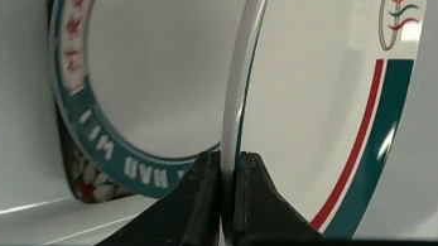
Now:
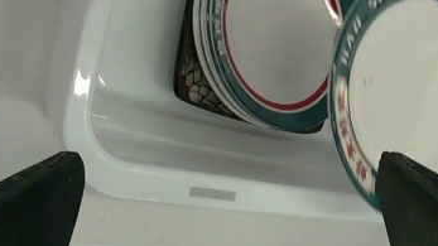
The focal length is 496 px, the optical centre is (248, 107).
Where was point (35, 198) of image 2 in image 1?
on the gripper
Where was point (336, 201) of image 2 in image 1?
out of view
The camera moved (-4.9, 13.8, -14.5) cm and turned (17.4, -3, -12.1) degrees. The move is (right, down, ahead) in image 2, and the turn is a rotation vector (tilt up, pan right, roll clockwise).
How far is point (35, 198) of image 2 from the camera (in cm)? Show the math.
Same point in image 1: it moves with the camera, so can't triangulate
Estimated depth ≈ 11.7 cm
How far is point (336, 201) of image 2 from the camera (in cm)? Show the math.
Same point in image 1: out of view, so can't triangulate
Estimated depth ≈ 40.0 cm
